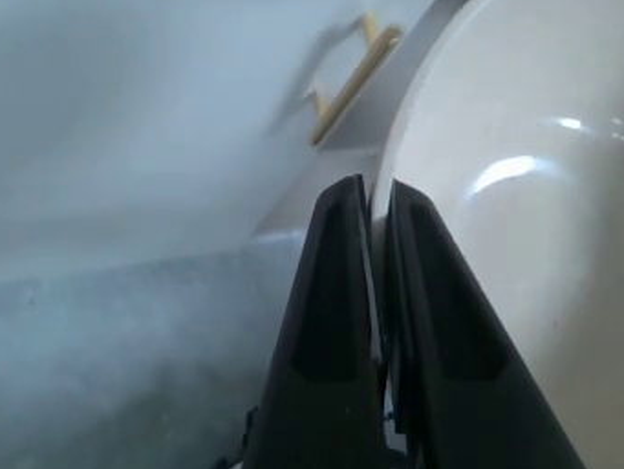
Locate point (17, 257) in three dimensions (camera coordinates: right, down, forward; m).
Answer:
(-0.321, 0.025, 0.658)

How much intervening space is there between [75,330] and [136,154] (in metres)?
0.472

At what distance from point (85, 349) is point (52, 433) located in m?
0.119

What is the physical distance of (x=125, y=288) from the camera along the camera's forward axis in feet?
2.938

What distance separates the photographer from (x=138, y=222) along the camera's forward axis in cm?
62.1

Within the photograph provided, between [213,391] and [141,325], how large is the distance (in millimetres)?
144

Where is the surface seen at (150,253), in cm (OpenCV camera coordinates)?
(-20.4, 2.4, 76.5)

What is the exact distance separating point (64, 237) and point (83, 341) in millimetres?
297

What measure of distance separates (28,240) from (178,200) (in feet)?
0.528

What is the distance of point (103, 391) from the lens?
0.857m

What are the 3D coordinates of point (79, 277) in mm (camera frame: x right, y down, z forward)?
(-339, 63, 882)

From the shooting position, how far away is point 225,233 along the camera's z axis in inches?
29.47

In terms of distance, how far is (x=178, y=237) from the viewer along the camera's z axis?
71.3 centimetres

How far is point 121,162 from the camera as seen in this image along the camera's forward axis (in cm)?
48.7

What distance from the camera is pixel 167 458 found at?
0.860m

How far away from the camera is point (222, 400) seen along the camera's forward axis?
0.899 m

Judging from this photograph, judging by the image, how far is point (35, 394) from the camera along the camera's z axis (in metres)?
0.831
